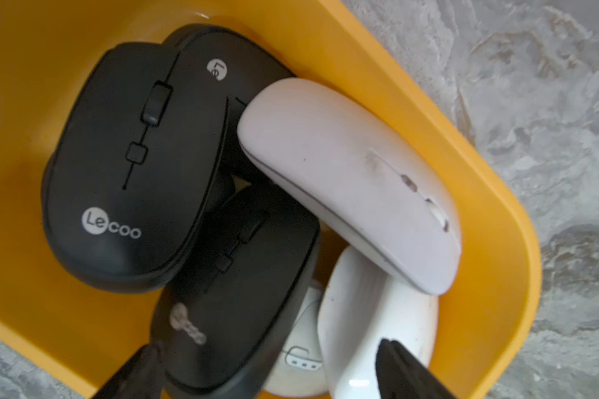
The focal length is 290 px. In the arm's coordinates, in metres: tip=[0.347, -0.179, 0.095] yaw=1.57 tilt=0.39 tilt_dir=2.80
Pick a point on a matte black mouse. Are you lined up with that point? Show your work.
Matte black mouse: pixel (236, 304)
Going straight down, the gripper lands at: (266, 334)
Offset right in the picture: about -0.010 m
Offset up in the picture: about 0.008 m
Picture right, in the arm's axes = (cos(yaw), sin(yaw)) = (cos(1.57), sin(1.57)) = (0.001, 1.000)
Picture up, in the arm's axes = (-sin(yaw), cos(yaw)) = (-1.000, 0.001)
Move = offset right * picture right + offset up * picture up = -0.010 * (0.001, 1.000) + 0.008 * (-1.000, 0.001) = (-0.008, -0.010) m
New position = tip + move = (0.347, -0.179) + (-0.008, -0.010) = (0.339, -0.189) m
Distance to move = sqrt((-0.008)^2 + (-0.010)^2) = 0.013 m
Lined up (within 0.02 m)? 0.013 < 0.02, so yes
